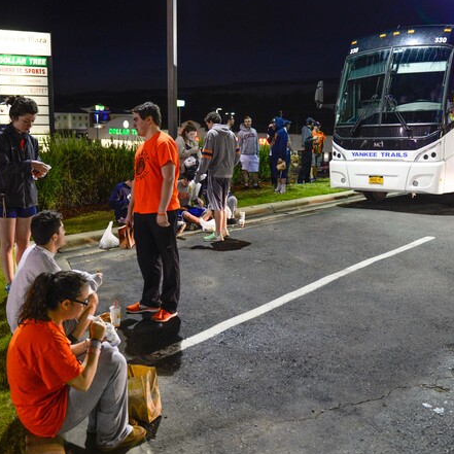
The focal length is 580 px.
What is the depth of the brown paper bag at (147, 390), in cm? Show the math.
Edge pixels: (144, 364), (145, 424)
Real size ≈ 37.2 cm
Size in the image = √((145 - 144)² + (424 - 364)²) = 60 px
Distance from the camera = focal length · real size / size in the image = 580 · 37.2 / 60 = 359.6 cm
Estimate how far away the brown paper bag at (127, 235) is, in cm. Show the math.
Edge pixels: (124, 225), (127, 249)
Real size ≈ 25.1 cm
Size in the image = √((127 - 124)² + (249 - 225)²) = 24 px
Distance from the camera = focal length · real size / size in the image = 580 · 25.1 / 24 = 606.6 cm
